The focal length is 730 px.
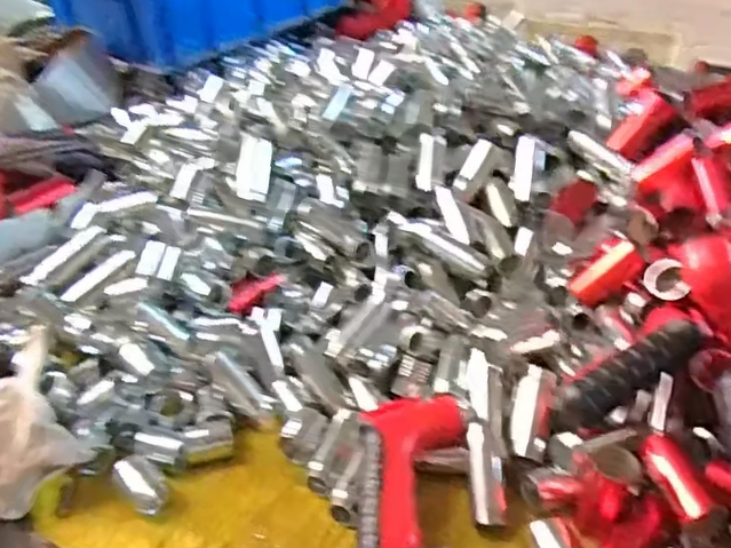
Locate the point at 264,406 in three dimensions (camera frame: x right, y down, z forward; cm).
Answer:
(-8.0, 10.5, 58.3)

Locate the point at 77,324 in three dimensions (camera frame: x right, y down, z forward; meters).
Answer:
(-0.239, 0.042, 0.610)

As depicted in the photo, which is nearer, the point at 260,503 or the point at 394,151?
the point at 260,503

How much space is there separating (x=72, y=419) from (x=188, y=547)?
15.1 cm

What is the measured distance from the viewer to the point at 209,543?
1.600ft

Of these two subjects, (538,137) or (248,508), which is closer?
(248,508)

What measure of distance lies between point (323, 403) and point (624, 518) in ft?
0.760

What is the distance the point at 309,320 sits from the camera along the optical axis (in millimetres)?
649

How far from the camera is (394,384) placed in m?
0.603

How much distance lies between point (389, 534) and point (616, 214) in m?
0.373

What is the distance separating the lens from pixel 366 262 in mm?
680

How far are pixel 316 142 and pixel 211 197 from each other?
124mm

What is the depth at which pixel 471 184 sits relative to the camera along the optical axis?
75.2 cm

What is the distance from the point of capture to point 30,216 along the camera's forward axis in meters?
0.691

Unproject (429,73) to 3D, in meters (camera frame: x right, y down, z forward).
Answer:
(0.072, -0.225, 0.827)

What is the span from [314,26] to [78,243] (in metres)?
0.661

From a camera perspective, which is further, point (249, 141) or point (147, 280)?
point (249, 141)

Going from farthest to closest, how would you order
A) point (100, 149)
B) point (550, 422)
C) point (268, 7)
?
point (268, 7) → point (100, 149) → point (550, 422)

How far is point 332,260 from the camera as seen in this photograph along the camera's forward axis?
681 millimetres

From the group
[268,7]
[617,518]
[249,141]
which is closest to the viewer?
[617,518]

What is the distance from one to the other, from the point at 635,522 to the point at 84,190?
57.3cm

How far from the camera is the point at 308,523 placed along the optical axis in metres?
0.510

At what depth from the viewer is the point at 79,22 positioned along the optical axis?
42.07 inches
